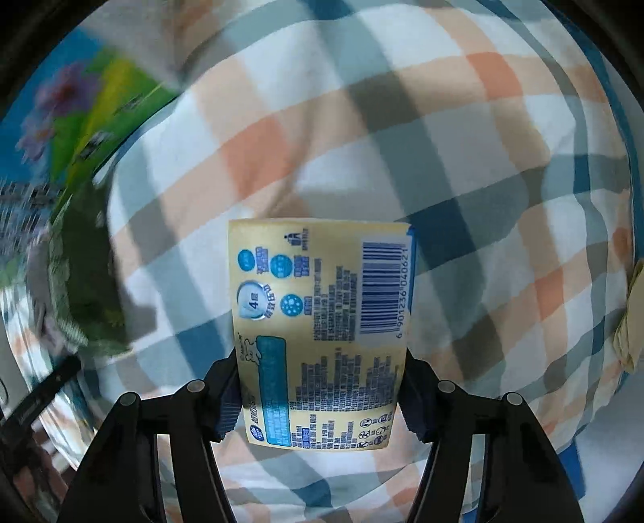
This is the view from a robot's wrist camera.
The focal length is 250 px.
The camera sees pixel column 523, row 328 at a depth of 4.3 inches.
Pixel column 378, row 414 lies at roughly 3.3 inches from the camera.
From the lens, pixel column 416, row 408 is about 2.8 inches away.
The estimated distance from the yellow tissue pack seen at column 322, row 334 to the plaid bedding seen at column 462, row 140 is 4.2 inches.
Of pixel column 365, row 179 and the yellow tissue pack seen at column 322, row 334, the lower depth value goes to the yellow tissue pack seen at column 322, row 334.
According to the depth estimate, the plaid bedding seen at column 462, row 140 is 3.6 inches from the camera.
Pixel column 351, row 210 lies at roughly 4.0 inches from the camera.
